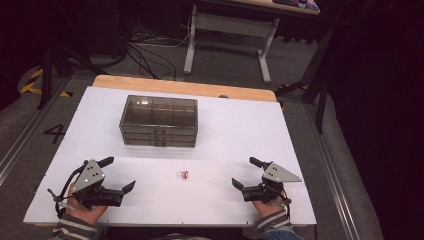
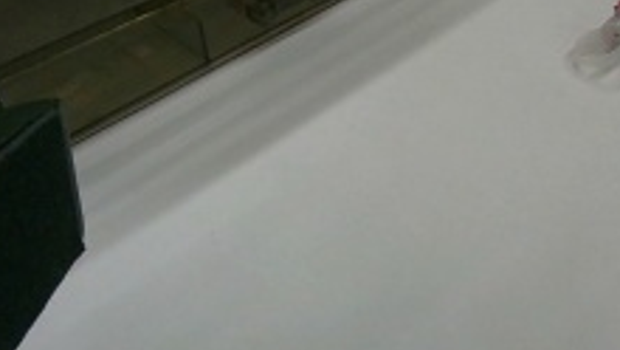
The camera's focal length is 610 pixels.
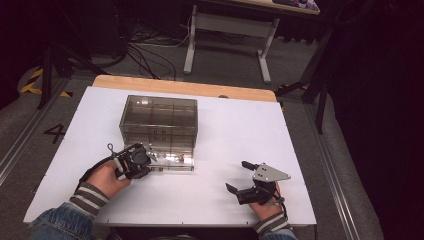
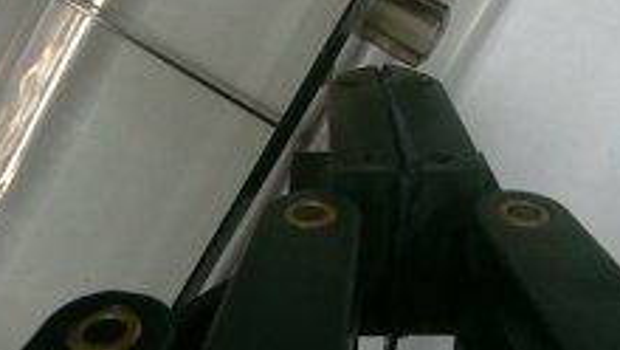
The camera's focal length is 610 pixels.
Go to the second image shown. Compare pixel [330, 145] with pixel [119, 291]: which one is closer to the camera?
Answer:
pixel [119, 291]
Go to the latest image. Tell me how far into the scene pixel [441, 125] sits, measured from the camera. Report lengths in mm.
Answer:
89
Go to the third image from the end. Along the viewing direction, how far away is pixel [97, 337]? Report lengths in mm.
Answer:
166
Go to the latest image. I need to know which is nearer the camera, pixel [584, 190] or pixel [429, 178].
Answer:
pixel [429, 178]
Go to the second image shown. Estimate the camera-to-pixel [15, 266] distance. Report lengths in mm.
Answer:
75
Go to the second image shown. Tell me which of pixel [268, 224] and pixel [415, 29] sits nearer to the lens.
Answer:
pixel [268, 224]
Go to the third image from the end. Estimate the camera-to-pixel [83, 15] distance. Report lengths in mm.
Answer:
189
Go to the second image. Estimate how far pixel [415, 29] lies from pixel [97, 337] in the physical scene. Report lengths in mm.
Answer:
168
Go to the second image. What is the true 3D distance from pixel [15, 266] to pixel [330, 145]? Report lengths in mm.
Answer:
142
